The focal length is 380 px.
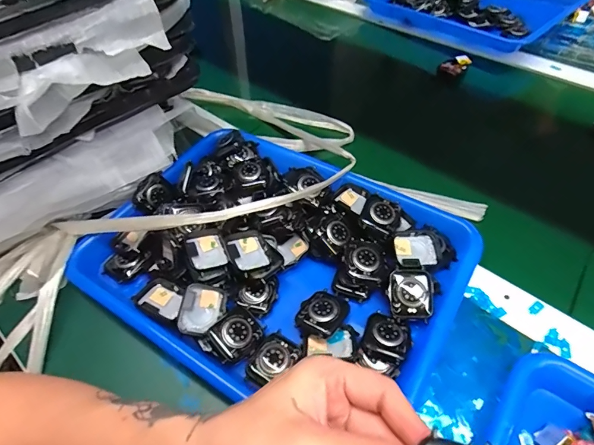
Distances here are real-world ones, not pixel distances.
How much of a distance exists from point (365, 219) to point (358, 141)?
16.7 cm

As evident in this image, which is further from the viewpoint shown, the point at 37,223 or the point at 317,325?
the point at 37,223

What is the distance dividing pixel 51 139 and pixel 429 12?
2.083 ft

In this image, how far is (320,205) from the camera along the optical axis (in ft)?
1.273

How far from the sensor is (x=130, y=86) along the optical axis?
13.91 inches

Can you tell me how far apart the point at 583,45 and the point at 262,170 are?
0.580m

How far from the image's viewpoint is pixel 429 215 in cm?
37.2

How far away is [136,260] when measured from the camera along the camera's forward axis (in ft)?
1.223

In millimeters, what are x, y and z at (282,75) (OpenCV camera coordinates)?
(-46, -468, 1195)

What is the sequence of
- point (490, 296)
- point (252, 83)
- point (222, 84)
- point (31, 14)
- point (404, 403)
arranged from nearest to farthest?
point (404, 403) → point (31, 14) → point (490, 296) → point (222, 84) → point (252, 83)

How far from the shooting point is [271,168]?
16.44 inches

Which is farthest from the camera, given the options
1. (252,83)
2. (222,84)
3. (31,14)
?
(252,83)

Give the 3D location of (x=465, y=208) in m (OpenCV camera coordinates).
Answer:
(0.180, -0.015, 0.403)

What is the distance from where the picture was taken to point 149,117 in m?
0.387

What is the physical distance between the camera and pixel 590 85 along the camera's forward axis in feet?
1.846

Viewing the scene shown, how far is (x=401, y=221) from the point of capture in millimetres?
371

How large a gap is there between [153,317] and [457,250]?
284 mm

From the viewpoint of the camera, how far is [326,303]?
12.98 inches

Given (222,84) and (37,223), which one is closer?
(37,223)

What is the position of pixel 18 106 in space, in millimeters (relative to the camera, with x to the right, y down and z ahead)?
(-210, -88, 284)

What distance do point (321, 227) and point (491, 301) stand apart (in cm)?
16.8

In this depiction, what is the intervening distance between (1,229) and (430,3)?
72.2 cm

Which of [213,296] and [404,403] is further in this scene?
[213,296]
